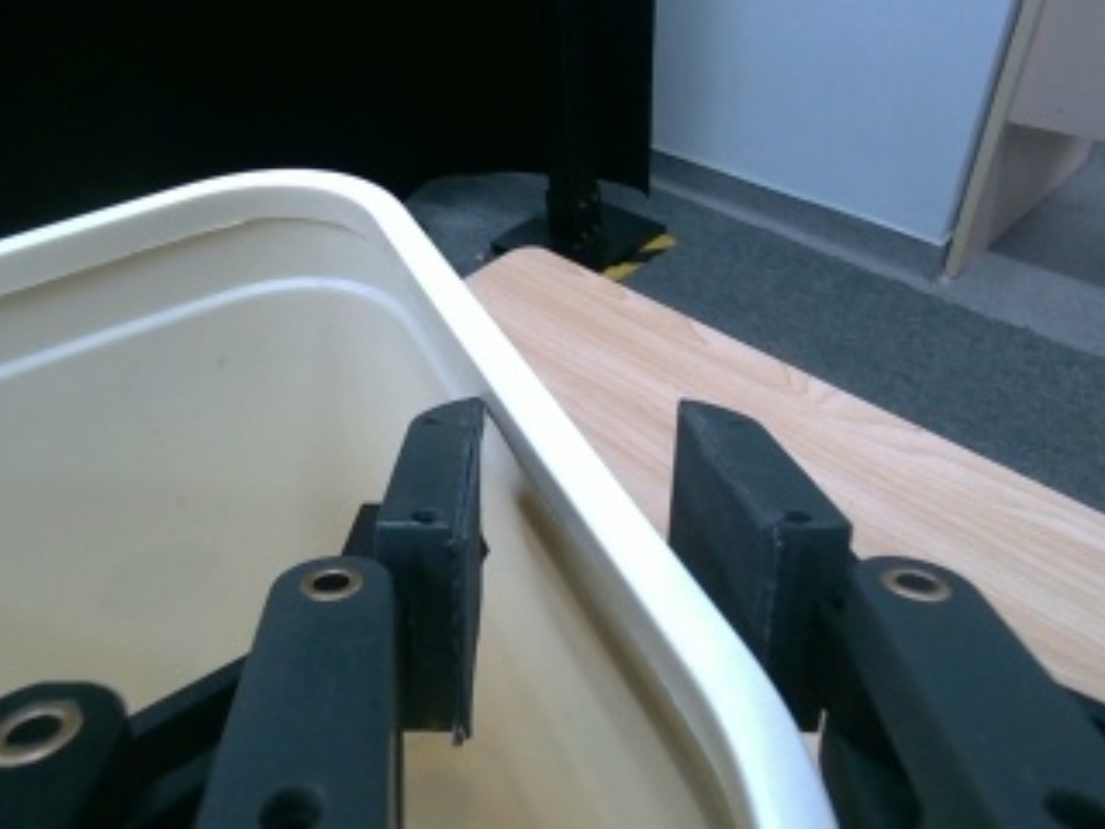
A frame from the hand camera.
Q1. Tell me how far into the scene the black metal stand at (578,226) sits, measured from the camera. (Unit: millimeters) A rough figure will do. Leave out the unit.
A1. 1615

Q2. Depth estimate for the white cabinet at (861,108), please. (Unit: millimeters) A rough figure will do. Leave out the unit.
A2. 1386

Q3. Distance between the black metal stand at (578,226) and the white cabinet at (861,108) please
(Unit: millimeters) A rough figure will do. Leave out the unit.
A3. 580

